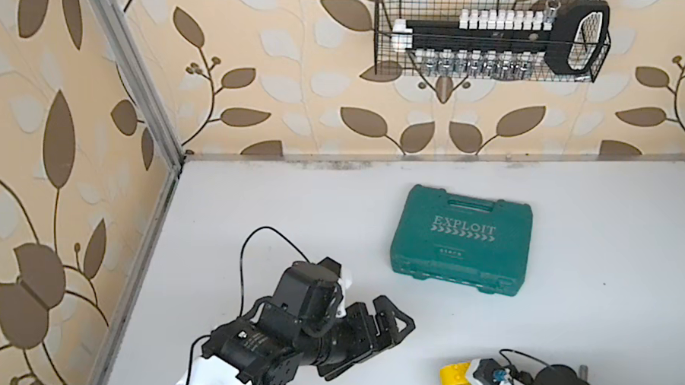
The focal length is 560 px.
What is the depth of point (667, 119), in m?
1.19
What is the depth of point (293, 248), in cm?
71.1
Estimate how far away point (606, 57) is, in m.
0.86
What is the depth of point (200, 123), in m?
1.20
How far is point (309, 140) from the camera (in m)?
1.23
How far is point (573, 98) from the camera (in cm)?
114.2
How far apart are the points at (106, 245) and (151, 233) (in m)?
0.16
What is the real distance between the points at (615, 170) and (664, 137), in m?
0.13
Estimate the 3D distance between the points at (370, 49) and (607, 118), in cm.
58.2
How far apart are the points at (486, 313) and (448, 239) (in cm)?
15.0
